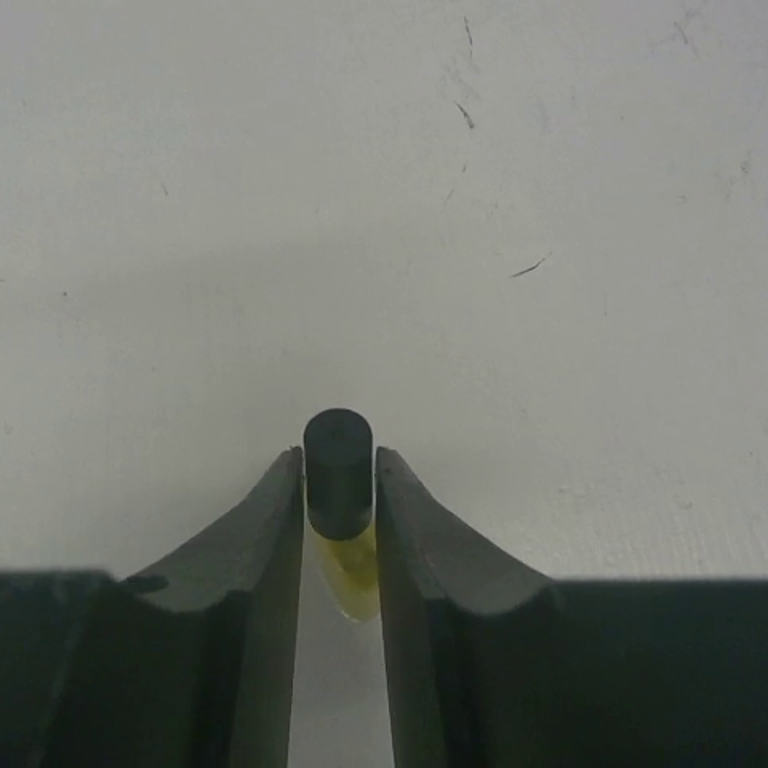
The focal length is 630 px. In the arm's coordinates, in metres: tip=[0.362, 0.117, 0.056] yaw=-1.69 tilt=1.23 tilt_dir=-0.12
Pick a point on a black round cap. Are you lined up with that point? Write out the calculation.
Black round cap: at (338, 436)
Where the gripper would land if it went straight down: (340, 465)
Gap right in the image ≈ 0.001 m
Gap up in the image ≈ 0.002 m
Image right, in the arm's axes = (cos(yaw), sin(yaw)) = (cos(-1.69), sin(-1.69)) = (-0.119, -0.993)
Image up, in the arm's axes = (-sin(yaw), cos(yaw)) = (0.993, -0.119)
Move = gap right × image right + gap up × image up = 0.001 × (-0.119, -0.993) + 0.002 × (0.993, -0.119) = (0.002, -0.001) m
Goal = tip + move = (0.362, 0.117) + (0.002, -0.001) = (0.364, 0.116) m
Length of the move = √(0.002² + (-0.001)²) = 0.002 m
Lined up (within 0.02 m)? 0.002 < 0.02, so yes
